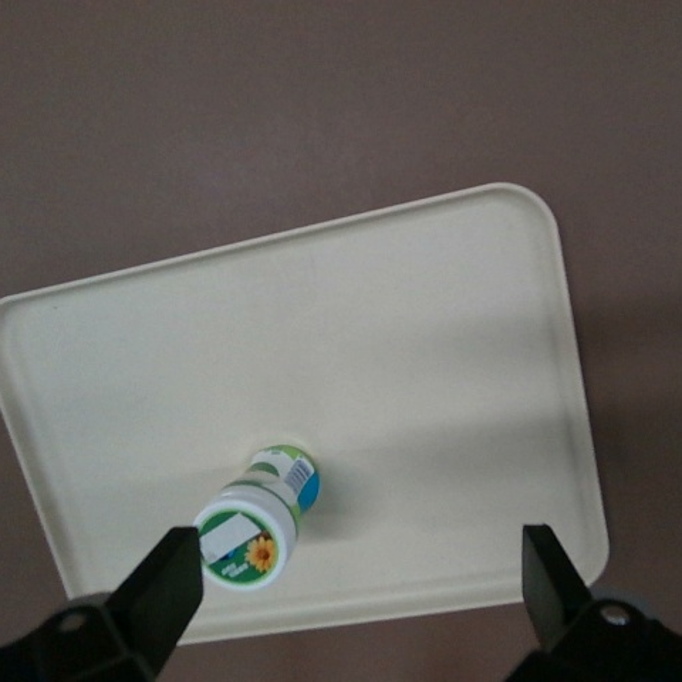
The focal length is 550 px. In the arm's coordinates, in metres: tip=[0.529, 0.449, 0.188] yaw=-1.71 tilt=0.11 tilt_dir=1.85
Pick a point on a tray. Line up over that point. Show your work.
Tray: at (394, 341)
Going straight down, the gripper lands at: (416, 372)
Error right in the picture ≈ -0.013 m
Error up in the picture ≈ 0.020 m
Picture right, in the arm's axes = (cos(yaw), sin(yaw)) = (cos(-1.71), sin(-1.71)) = (-0.139, -0.990)
Picture up, in the arm's axes = (-sin(yaw), cos(yaw)) = (0.990, -0.139)
Move = error right × picture right + error up × picture up = -0.013 × (-0.139, -0.990) + 0.020 × (0.990, -0.139) = (0.022, 0.010) m
Goal = tip + move = (0.529, 0.449) + (0.022, 0.010) = (0.551, 0.459) m
Distance to move = √(0.022² + 0.010²) = 0.024 m
Lined up before the move (within 0.02 m)? 0.024 ≥ 0.02, so no
